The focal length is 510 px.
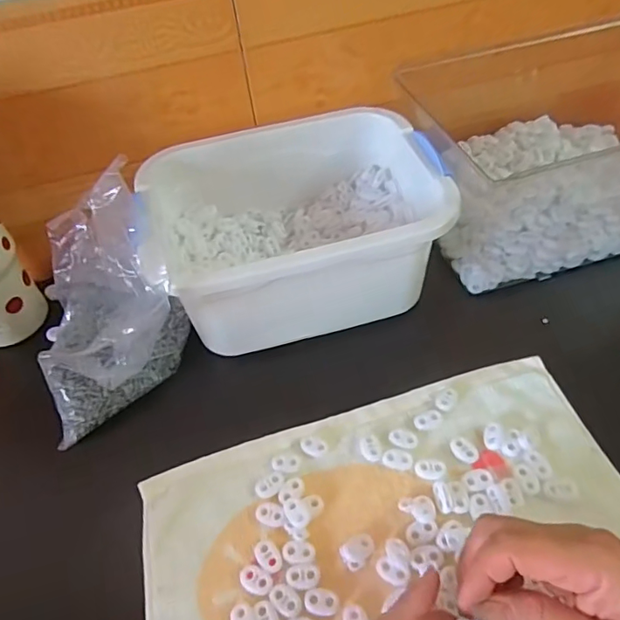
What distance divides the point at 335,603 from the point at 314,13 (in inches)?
18.39

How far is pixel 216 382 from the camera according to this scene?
50.6cm

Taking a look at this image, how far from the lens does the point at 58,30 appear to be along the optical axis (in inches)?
15.79

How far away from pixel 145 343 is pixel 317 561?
0.205m

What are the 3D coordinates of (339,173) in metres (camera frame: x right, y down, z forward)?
(0.030, -0.142, 0.526)

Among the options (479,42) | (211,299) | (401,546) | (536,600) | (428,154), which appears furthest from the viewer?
(479,42)

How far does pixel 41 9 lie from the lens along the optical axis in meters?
0.388

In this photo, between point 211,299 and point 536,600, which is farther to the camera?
point 211,299

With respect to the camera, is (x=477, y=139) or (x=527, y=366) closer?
(x=527, y=366)

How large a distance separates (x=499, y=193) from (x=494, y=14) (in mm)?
174

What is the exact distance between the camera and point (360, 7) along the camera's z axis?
0.460 m

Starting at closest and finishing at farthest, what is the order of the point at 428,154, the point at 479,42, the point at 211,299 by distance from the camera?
1. the point at 211,299
2. the point at 428,154
3. the point at 479,42

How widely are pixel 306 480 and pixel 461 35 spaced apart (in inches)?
17.68

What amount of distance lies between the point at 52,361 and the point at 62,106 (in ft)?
0.733

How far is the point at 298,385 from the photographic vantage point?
0.533 metres

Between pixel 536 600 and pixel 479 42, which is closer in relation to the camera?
pixel 536 600

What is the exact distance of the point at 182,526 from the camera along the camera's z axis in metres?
0.365

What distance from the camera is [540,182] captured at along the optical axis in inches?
20.27

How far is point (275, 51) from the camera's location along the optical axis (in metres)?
0.460

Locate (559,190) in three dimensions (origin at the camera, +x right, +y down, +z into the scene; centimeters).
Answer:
(25.1, -12.0, 51.0)

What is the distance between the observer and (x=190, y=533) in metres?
0.361

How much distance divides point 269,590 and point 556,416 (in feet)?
0.813

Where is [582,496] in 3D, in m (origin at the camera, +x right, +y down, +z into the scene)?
(0.187, 0.128, 0.347)
